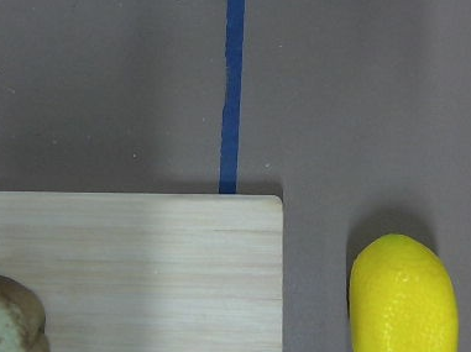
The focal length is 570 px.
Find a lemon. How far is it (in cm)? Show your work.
Pixel: (402, 316)
Edge pixels: (350, 318), (458, 318)
Size in pixels = 458 − 350 = 108 px
Actual size ≈ 5.3 cm
Depth = focal length × actual size ÷ size in pixels = 570 × 5.3 ÷ 108 = 28.0 cm
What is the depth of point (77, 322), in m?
0.33
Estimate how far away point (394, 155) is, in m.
0.32
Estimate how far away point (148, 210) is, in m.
0.32
